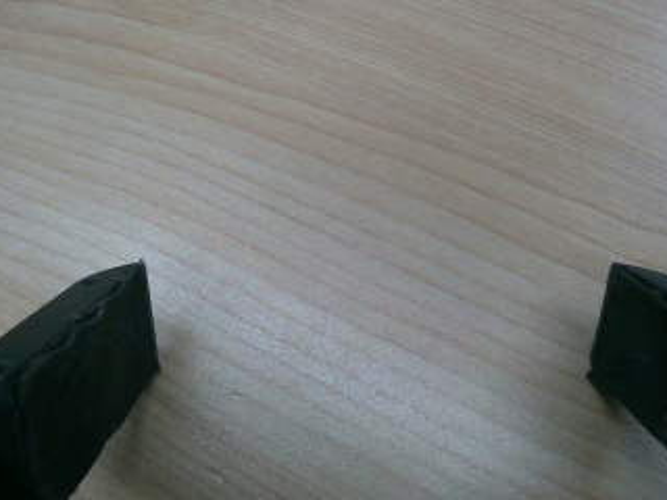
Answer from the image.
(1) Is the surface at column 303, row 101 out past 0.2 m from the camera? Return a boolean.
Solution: False
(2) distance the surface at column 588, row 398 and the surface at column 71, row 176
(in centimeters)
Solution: Roughly 13.5 cm
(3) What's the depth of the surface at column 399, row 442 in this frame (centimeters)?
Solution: Roughly 9.0 cm
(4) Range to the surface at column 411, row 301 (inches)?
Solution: Roughly 4.1 in
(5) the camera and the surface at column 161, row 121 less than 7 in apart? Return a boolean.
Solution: True
